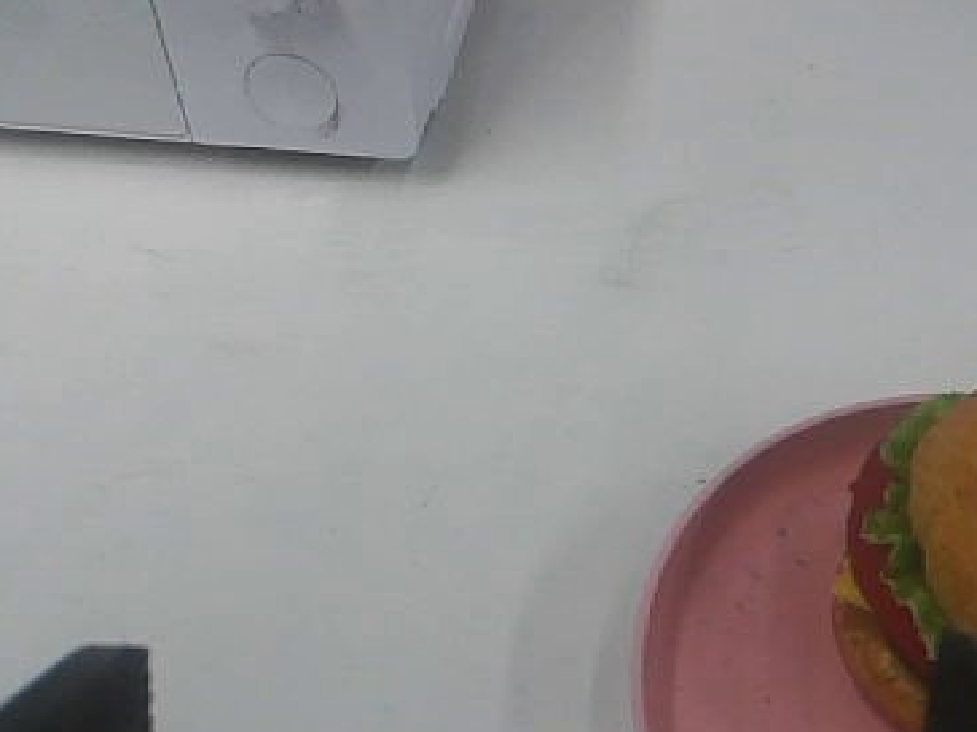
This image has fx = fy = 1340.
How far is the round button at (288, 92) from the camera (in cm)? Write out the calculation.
Physical span ~ 3.5 cm
Endpoints: (248, 92), (336, 92)
Span in the image = 336 - 248 = 88 px
Depth = focal length * physical span / span in the image = 1340 * 3.5 / 88 = 53.3 cm
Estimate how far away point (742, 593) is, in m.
0.405
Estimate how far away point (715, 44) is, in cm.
60.2
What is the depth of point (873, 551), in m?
0.354
